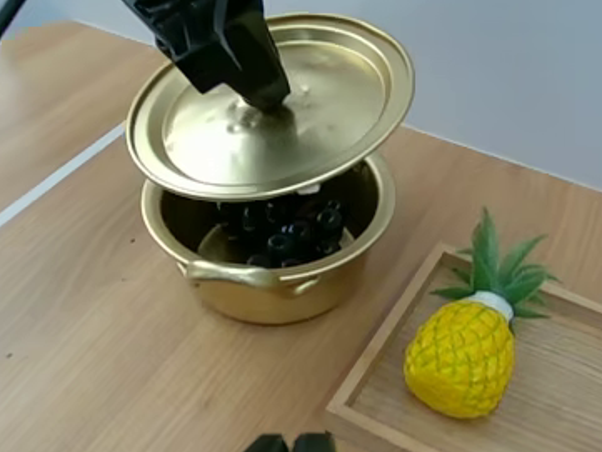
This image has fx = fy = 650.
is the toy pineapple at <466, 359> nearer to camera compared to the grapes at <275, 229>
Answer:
Yes.
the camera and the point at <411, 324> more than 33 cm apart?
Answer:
Yes.
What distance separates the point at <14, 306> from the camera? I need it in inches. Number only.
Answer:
18.3
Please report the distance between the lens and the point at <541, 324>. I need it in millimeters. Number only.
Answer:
418
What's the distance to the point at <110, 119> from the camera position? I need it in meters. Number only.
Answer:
0.631
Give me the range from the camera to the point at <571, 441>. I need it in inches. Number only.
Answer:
14.0
